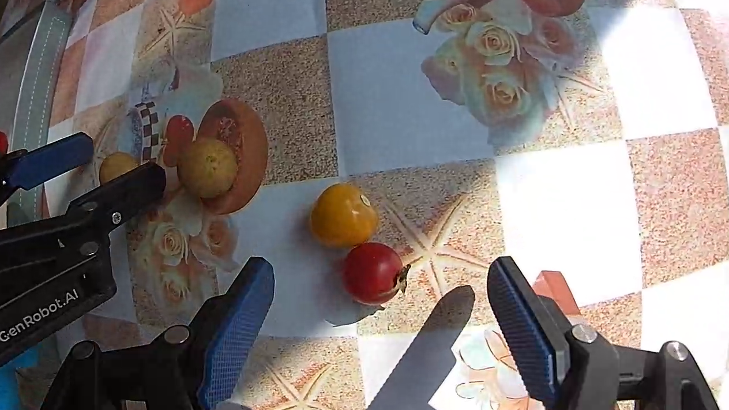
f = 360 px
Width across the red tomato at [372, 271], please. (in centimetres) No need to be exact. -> 2
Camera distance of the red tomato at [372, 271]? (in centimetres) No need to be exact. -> 12
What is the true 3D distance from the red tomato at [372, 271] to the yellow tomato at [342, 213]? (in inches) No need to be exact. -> 1
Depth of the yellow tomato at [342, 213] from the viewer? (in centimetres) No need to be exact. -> 12
